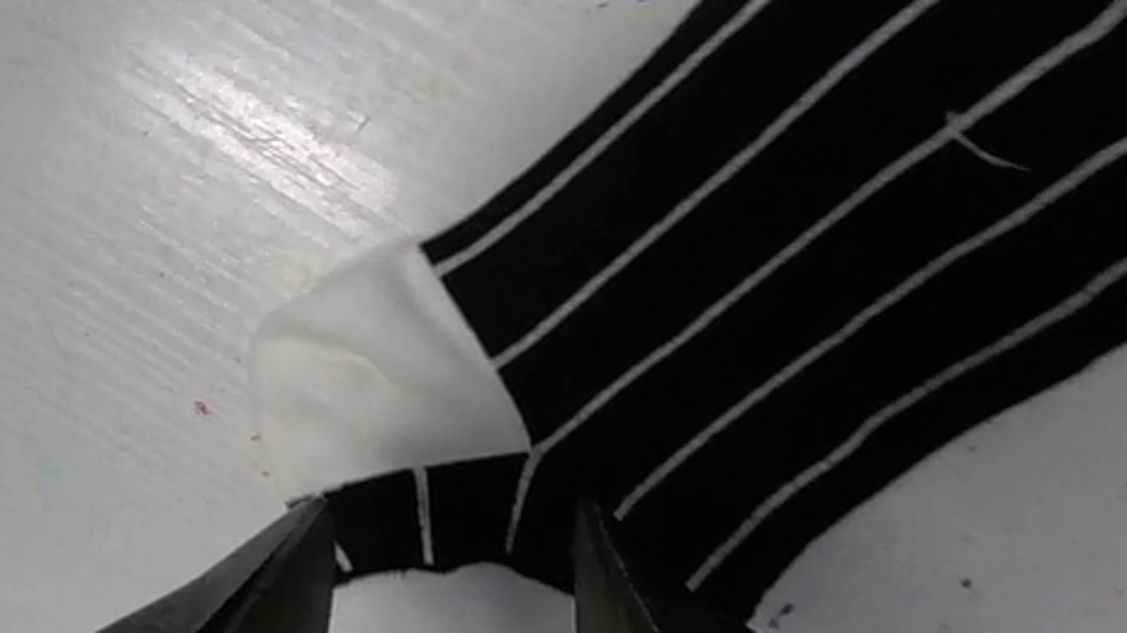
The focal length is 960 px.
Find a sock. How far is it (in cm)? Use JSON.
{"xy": [928, 164], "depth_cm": 14.4}
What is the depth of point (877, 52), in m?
0.14
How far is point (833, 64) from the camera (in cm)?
14.1
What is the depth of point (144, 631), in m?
0.09
